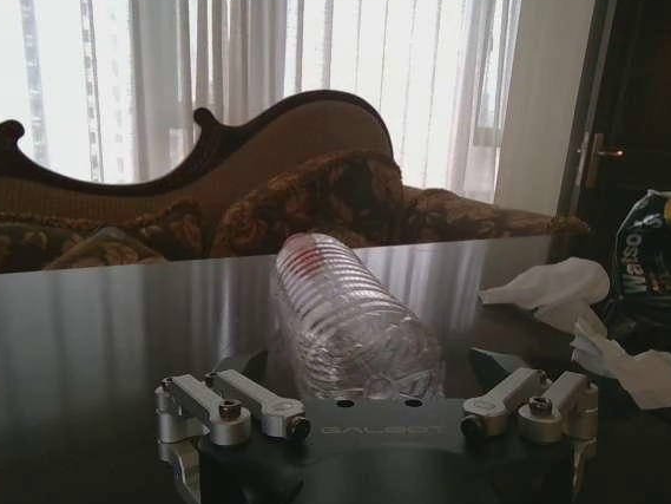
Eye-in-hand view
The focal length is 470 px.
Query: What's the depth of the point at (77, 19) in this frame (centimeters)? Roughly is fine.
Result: The point at (77, 19) sits about 183 centimeters away.
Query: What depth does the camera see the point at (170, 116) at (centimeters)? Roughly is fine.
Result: Roughly 208 centimeters from the viewpoint.
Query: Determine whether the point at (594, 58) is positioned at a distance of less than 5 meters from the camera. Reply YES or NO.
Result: YES
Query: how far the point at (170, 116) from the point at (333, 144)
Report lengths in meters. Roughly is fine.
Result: That's roughly 0.82 meters.
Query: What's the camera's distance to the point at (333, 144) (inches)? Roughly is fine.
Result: The camera is 69 inches from the point at (333, 144).
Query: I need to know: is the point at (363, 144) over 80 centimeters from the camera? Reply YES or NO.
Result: YES
